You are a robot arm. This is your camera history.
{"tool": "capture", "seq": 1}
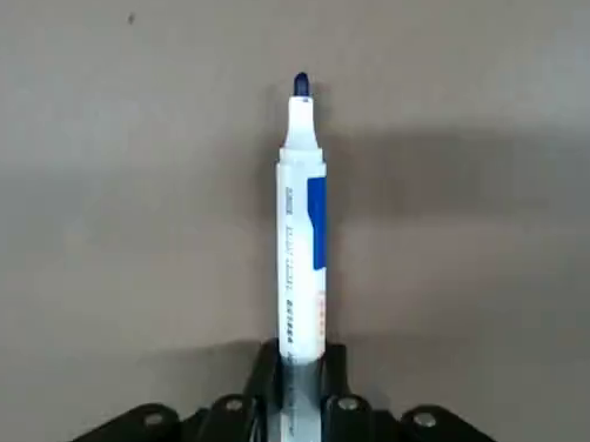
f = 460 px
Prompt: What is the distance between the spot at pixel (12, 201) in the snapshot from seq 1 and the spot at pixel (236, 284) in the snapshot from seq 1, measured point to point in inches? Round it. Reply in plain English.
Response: Estimated: 3 inches.

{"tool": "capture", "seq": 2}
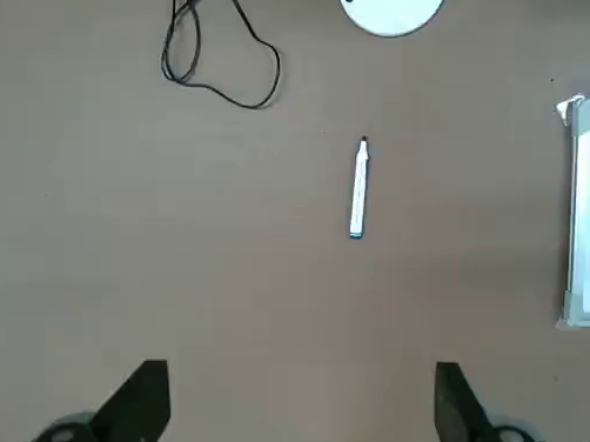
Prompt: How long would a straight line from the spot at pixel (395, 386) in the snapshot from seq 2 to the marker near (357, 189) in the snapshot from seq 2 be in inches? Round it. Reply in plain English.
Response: 11 inches or so.

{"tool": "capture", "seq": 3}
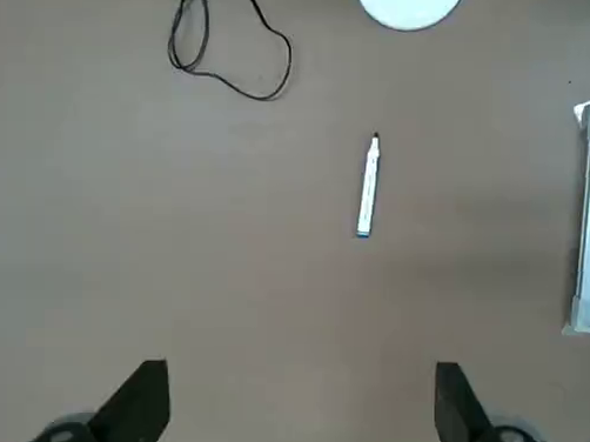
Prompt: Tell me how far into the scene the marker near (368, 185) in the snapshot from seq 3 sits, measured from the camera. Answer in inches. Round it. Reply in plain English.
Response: 23 inches, roughly.

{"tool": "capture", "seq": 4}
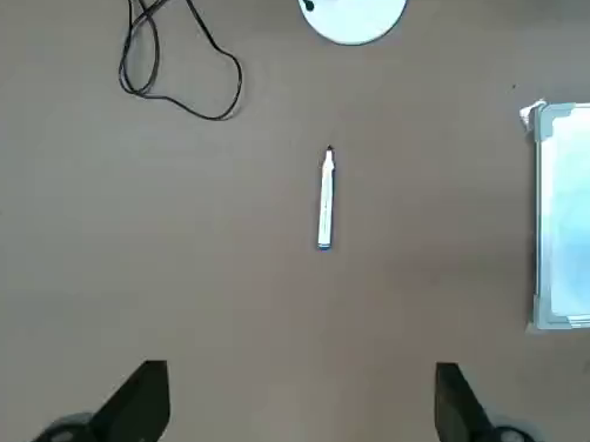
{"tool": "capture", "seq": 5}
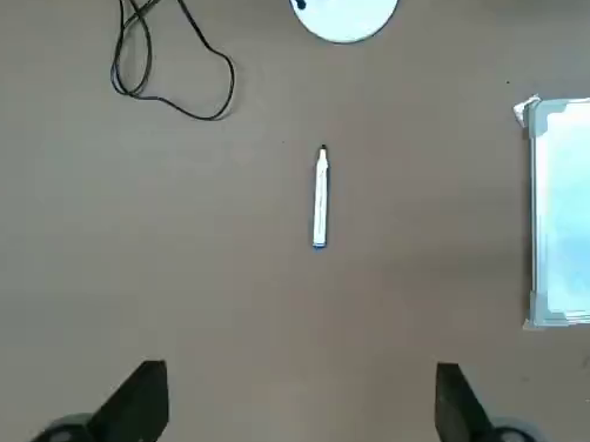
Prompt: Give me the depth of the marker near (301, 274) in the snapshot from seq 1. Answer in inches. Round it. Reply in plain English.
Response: Somewhere near 5 inches.

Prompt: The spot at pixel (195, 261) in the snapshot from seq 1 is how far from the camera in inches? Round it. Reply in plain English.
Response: About 6 inches from the camera.

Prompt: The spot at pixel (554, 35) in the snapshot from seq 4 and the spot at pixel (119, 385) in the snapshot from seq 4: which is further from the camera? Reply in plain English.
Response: The spot at pixel (119, 385) in the snapshot from seq 4, by depth.

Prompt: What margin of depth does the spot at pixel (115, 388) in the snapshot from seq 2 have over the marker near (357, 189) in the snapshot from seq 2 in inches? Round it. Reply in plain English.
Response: It's 4 inches farther away.

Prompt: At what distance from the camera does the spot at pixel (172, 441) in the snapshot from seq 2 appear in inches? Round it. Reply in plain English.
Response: It's 28 inches away.

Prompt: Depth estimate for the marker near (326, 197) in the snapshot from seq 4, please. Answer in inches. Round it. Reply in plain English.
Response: I'd estimate 24 inches.

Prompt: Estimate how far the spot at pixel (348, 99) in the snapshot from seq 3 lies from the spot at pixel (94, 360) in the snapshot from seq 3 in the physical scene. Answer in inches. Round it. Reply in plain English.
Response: Roughly 21 inches in a straight line.

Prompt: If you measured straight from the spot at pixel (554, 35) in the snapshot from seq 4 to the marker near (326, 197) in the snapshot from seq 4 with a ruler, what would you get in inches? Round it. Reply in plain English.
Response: Straight line: 14 inches.

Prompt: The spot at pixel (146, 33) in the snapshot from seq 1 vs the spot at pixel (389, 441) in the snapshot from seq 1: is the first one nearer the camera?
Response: no

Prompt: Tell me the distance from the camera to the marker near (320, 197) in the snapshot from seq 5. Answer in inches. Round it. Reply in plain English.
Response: The camera is 24 inches from the marker near (320, 197) in the snapshot from seq 5.

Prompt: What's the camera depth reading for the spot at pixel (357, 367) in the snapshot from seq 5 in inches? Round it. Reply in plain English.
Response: It's about 25 inches away.

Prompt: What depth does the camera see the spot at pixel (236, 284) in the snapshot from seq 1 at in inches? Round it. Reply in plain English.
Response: Close to 6 inches.

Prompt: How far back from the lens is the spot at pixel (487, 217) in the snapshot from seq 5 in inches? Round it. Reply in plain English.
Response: 23 inches, roughly.

